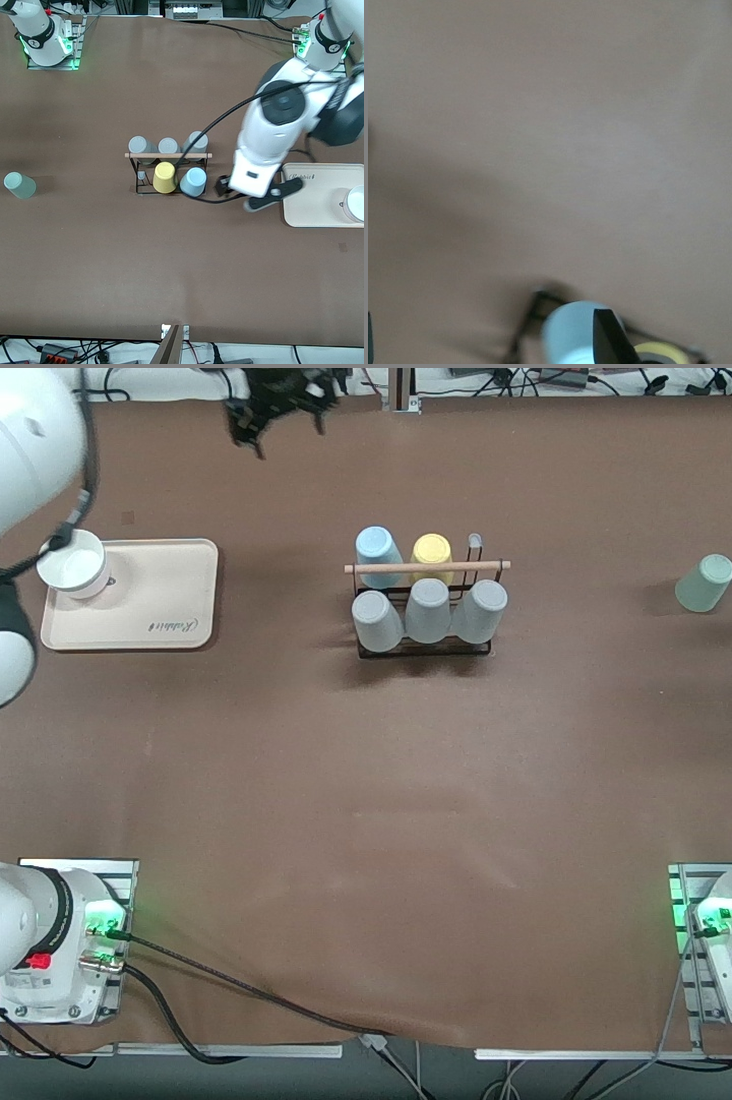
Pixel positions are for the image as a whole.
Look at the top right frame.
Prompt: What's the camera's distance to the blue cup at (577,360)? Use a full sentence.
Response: Measured from the camera, the blue cup at (577,360) is 293mm away.

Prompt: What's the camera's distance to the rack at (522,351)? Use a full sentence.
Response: Measured from the camera, the rack at (522,351) is 450mm away.

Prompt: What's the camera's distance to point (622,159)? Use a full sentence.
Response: Measured from the camera, point (622,159) is 448mm away.

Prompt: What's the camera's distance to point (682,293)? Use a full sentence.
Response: Measured from the camera, point (682,293) is 475mm away.

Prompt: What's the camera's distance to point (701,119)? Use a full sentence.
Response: Measured from the camera, point (701,119) is 457mm away.

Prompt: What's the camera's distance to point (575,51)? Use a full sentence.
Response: Measured from the camera, point (575,51) is 429mm away.

